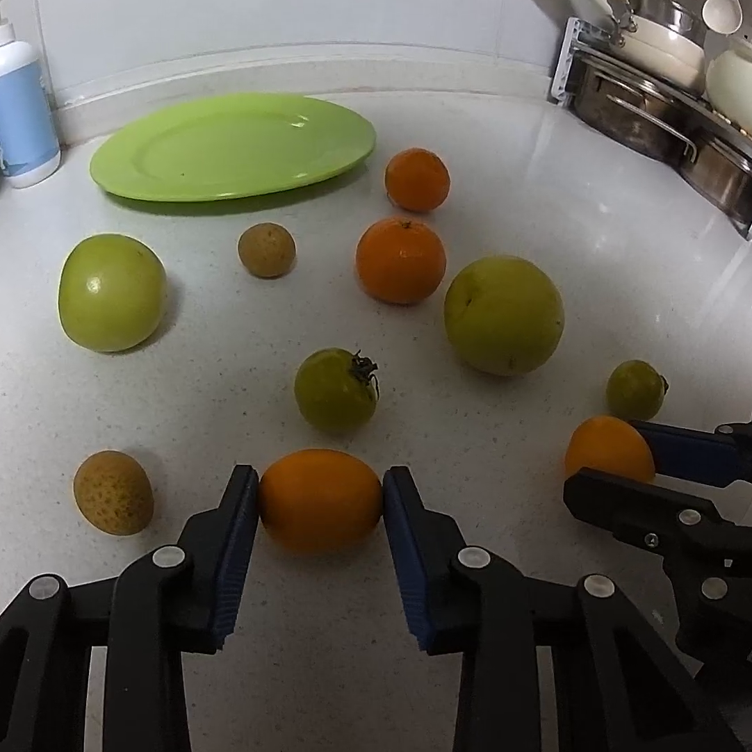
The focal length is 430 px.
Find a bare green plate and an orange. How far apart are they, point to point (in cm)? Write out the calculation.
Bare green plate: pixel (231, 147), depth ≈ 30.0 cm
Orange: pixel (320, 508), depth ≈ 10.6 cm
Offset across the image ≈ 22.2 cm
Depth offset = 30.0 − 10.6 = 19.4 cm
Straight-line distance = √(offset across the image² + depth offset²) = √(22.2² + 19.4²) = 29.5 cm
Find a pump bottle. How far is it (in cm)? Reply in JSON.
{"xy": [15, 105], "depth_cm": 22.9}
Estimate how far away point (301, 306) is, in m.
0.195
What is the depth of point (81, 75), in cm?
30.3
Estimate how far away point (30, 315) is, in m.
0.189
